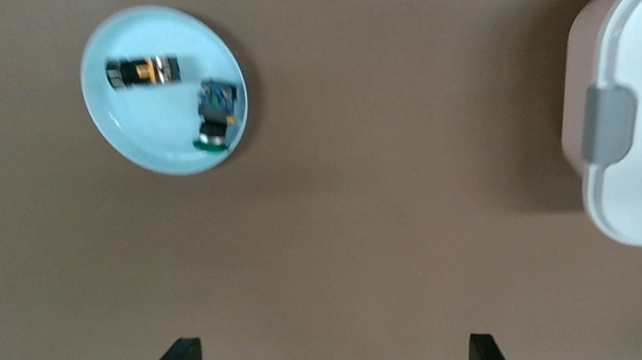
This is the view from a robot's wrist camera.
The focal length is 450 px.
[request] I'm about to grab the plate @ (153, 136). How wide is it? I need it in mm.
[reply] 189
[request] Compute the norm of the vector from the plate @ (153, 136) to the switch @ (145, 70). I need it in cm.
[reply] 9.4
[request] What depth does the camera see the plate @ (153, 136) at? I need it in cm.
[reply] 53.4
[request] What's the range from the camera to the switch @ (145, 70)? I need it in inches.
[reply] 18.5
